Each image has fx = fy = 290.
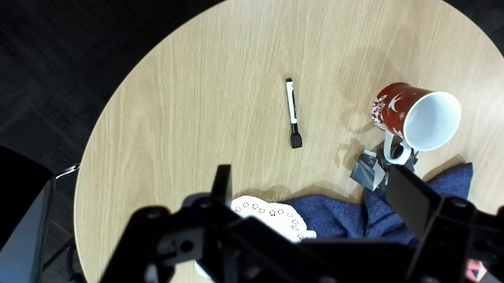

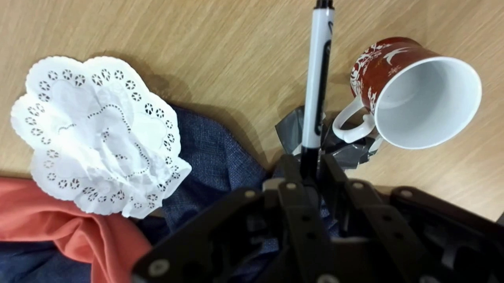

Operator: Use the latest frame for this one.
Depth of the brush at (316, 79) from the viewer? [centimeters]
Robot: About 14.8 centimeters
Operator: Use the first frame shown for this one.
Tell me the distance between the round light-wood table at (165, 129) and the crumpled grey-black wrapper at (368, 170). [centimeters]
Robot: About 35.2 centimeters
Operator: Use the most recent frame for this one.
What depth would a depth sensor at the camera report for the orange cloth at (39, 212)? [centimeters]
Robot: About 42.8 centimeters
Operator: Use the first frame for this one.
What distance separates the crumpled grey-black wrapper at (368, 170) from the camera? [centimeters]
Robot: About 50.4 centimeters
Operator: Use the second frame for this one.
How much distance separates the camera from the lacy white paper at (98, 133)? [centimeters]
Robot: About 36.9 centimeters
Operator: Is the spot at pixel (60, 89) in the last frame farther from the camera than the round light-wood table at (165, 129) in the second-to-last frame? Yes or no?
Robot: No
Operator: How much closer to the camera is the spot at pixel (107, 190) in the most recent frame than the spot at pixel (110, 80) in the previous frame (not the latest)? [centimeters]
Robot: 68.4 centimeters
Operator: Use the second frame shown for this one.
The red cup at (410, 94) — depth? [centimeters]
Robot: About 34.4 centimeters
